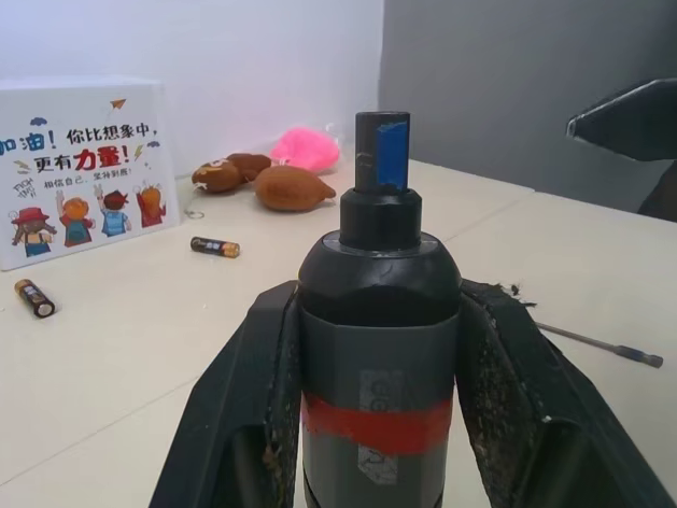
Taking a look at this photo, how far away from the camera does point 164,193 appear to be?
460 mm

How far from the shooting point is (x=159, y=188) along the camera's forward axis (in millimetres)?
456

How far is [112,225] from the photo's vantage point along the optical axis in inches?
16.99

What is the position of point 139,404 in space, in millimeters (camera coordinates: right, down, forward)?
(-116, 87, 245)

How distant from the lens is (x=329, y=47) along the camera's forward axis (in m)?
0.78

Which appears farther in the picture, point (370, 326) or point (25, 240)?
point (25, 240)

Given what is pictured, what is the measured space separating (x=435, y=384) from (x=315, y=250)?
3.6cm

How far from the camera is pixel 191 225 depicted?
0.48 meters

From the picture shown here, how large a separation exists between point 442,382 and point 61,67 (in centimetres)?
58.2

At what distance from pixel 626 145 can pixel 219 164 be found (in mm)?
504

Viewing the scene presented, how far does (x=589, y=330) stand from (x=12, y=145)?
0.49 meters

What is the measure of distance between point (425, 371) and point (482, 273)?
338 mm

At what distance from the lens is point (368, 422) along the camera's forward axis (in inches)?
3.23

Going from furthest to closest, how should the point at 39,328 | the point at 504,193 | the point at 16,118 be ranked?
1. the point at 504,193
2. the point at 16,118
3. the point at 39,328

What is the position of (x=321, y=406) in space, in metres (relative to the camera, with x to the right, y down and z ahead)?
(-0.004, 0.031, 0.087)

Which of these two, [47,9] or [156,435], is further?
[47,9]

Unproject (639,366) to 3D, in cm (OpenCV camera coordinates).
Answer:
(20.6, 7.7, 28.8)

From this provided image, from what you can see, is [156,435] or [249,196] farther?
[249,196]

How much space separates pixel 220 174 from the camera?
1.834 feet

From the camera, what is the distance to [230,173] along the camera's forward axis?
22.29 inches

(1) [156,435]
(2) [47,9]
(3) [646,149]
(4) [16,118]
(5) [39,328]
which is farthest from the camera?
(2) [47,9]

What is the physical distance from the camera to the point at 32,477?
0.20 metres

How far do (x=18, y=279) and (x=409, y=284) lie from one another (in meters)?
0.41
